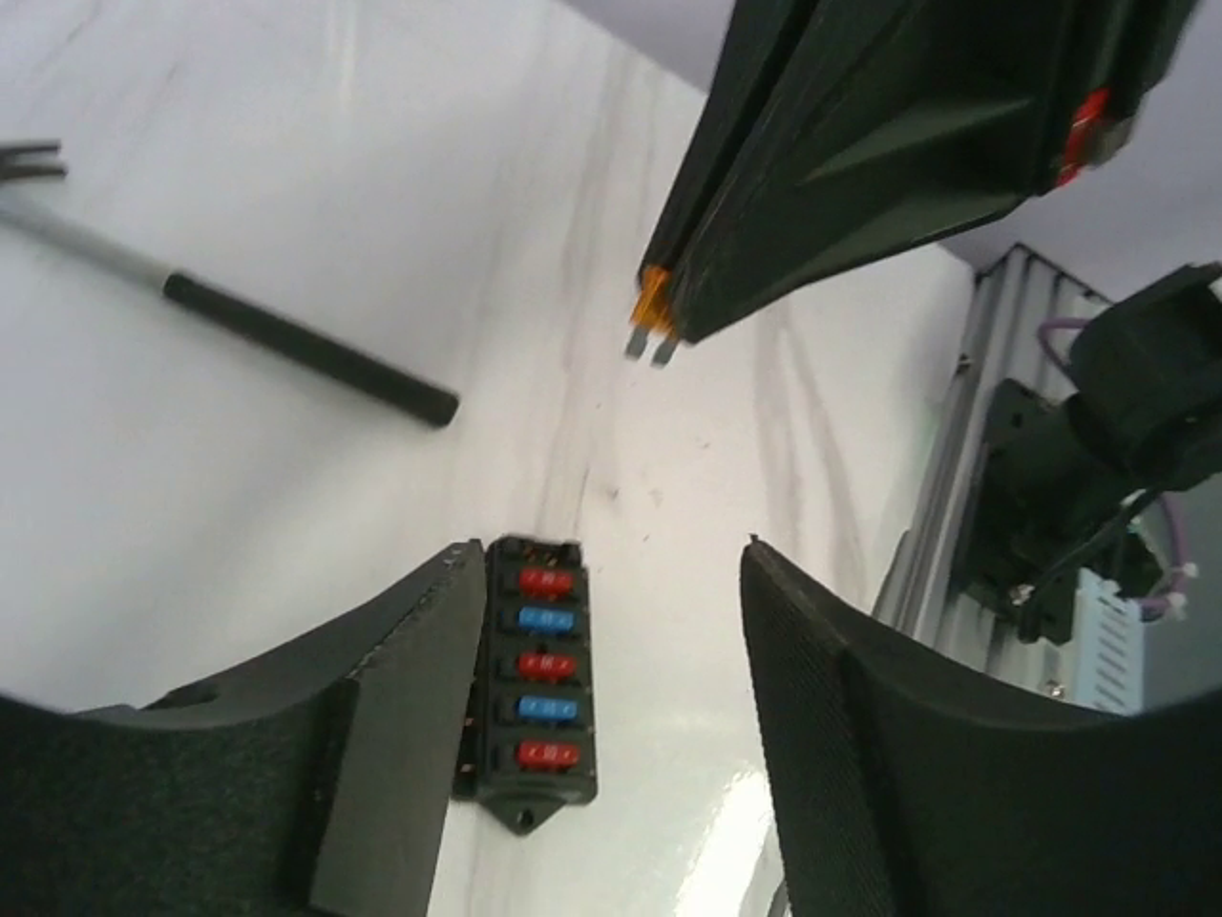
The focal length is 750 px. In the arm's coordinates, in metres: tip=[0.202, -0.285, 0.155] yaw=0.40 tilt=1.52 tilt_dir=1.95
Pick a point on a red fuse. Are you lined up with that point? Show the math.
Red fuse: at (537, 755)
Where the gripper would land if it went straight down: (446, 749)
Offset right in the image: about 0.025 m
Offset up in the image: about -0.008 m
Image right, in the arm's axes = (cos(yaw), sin(yaw)) = (cos(0.40), sin(0.40)) = (0.921, 0.389)
Image up, in the arm's axes = (-sin(yaw), cos(yaw)) = (-0.389, 0.921)
Move = offset right * image right + offset up * image up = 0.025 * (0.921, 0.389) + (-0.008) * (-0.389, 0.921) = (0.026, 0.002) m
Goal = tip + move = (0.202, -0.285) + (0.026, 0.002) = (0.228, -0.283) m
Length of the move = sqrt(0.026^2 + 0.002^2) = 0.026 m
Lined up (within 0.02 m)? 0.026 >= 0.02, so no
